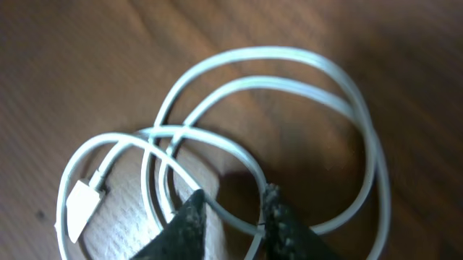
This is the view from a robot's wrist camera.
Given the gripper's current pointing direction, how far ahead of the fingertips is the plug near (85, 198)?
Close to 2 cm.
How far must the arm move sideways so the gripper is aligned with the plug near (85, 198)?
Estimate: 7 cm left.
